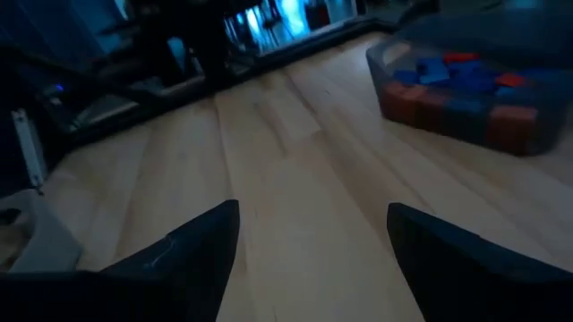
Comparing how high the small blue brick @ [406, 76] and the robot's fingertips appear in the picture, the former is higher.
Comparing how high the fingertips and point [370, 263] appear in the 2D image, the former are higher.
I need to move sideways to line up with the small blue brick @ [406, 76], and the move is 127mm to the right.
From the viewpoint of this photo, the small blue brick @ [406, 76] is 341mm away.
